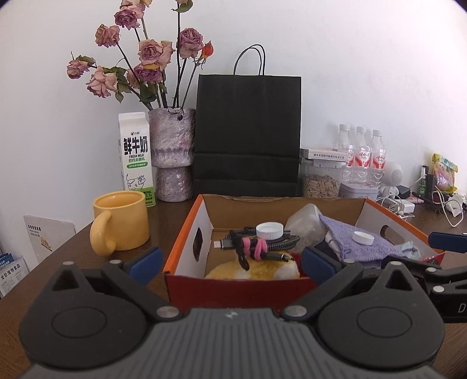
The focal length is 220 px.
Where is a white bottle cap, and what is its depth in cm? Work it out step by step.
Location: (268, 231)
Edge pixels: (256, 231), (283, 231)
Apparent size = 283 − 256 = 27 px
Real size ≈ 3.0 cm
Distance from the camera = focal length × real size ÷ apparent size = 220 × 3.0 ÷ 27 = 24.4 cm
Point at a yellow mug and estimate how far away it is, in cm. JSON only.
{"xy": [120, 225], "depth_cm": 30.1}
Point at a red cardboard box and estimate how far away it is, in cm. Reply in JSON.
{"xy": [213, 215], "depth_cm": 38.8}
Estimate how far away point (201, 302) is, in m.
0.17
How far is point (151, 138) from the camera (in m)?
0.50
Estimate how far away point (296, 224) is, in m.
0.31
